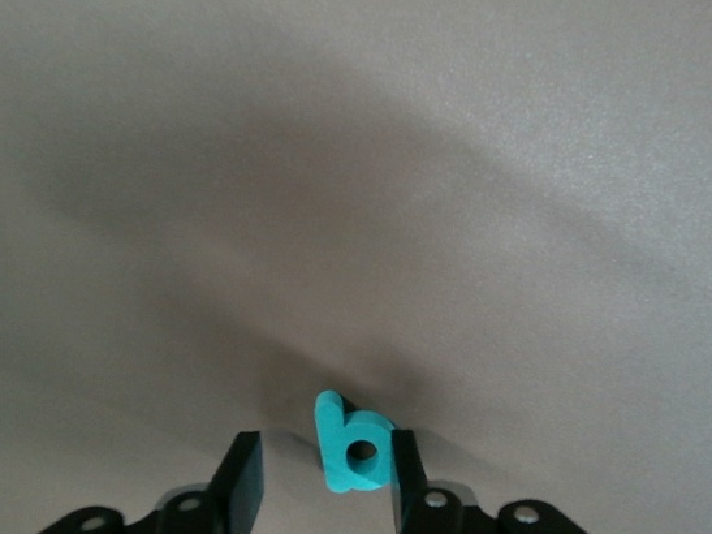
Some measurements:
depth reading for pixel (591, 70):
13.2 cm
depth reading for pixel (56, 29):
13.6 cm
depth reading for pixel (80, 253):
15.0 cm
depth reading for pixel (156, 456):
16.6 cm
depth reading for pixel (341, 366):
15.5 cm
